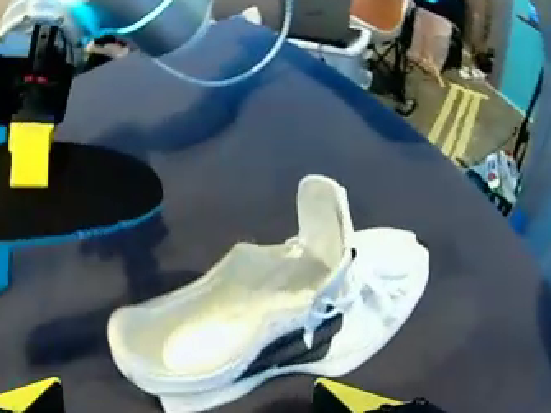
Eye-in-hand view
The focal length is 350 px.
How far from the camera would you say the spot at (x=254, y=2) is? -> 74.1 inches.
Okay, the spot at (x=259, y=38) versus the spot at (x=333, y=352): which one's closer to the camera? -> Pretty sure it's the spot at (x=333, y=352).
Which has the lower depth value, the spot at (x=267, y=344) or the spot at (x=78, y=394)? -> The spot at (x=267, y=344) is closer.
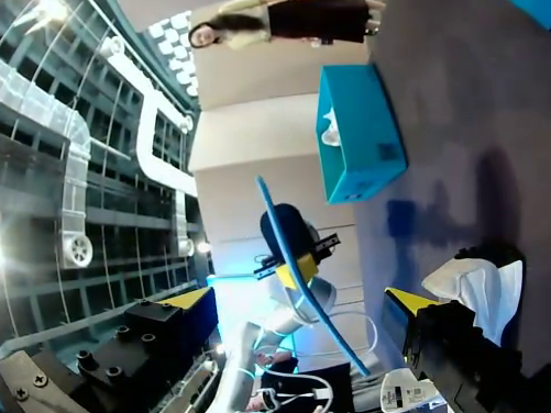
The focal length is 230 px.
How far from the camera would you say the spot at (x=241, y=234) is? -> 82.4 inches.
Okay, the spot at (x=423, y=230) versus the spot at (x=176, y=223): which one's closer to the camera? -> Pretty sure it's the spot at (x=423, y=230).
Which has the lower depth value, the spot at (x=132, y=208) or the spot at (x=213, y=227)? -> The spot at (x=213, y=227) is closer.
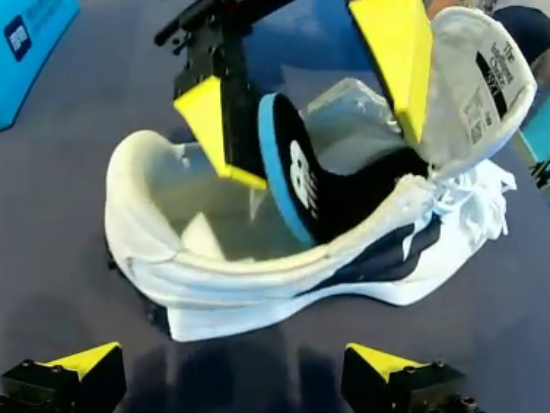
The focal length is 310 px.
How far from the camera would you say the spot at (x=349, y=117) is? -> 5.9 inches.
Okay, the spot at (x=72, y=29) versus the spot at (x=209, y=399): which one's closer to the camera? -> Pretty sure it's the spot at (x=209, y=399).
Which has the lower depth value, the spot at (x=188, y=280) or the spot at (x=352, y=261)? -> The spot at (x=188, y=280) is closer.
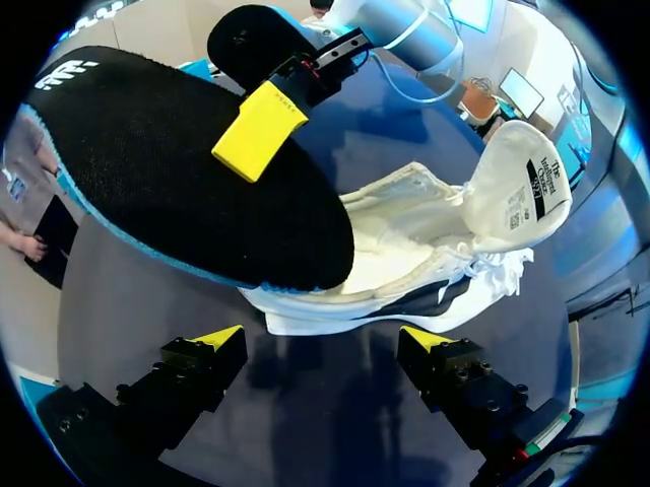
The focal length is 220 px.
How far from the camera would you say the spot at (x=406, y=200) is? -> 5.3 inches.
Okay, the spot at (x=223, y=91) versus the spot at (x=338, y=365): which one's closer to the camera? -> Pretty sure it's the spot at (x=223, y=91).
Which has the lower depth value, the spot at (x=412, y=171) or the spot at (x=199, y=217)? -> The spot at (x=199, y=217) is closer.
